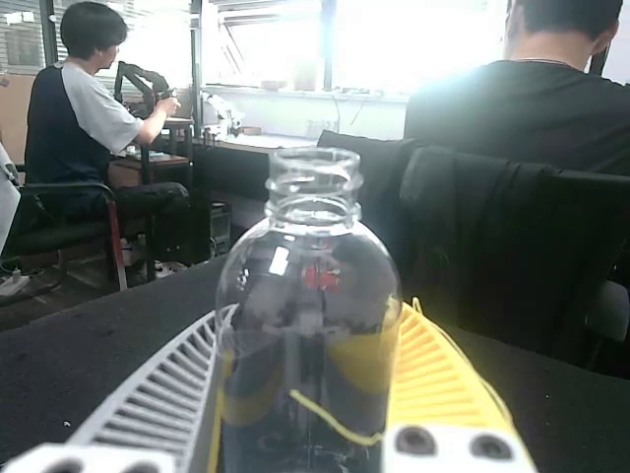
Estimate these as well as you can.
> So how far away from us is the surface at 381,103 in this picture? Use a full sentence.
From the lens, the surface at 381,103 is about 200.0 centimetres away.
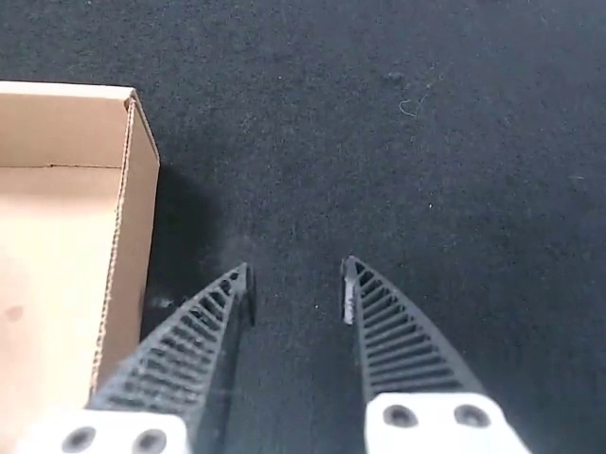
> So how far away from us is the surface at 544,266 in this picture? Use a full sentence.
From the lens, the surface at 544,266 is about 20.6 centimetres away.
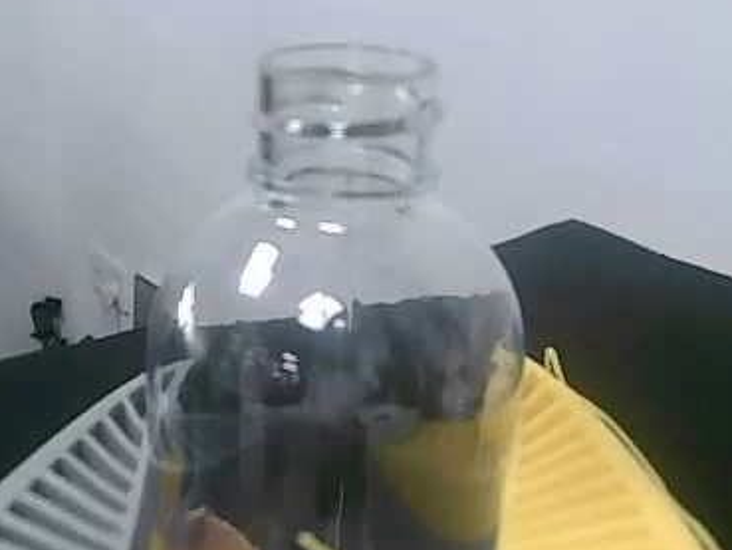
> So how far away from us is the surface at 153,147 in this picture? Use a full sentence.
From the lens, the surface at 153,147 is about 147.4 centimetres away.
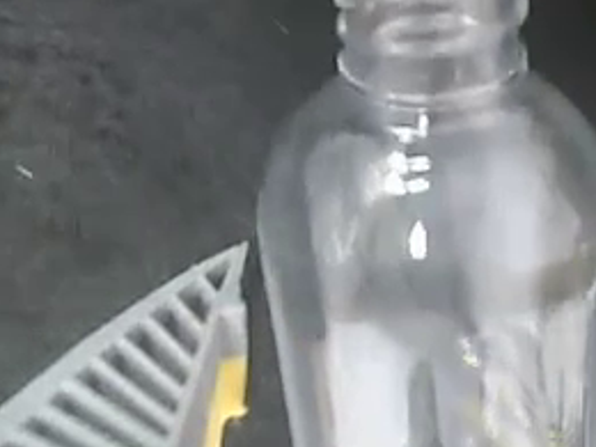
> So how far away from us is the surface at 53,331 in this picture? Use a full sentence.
From the lens, the surface at 53,331 is about 15.8 centimetres away.
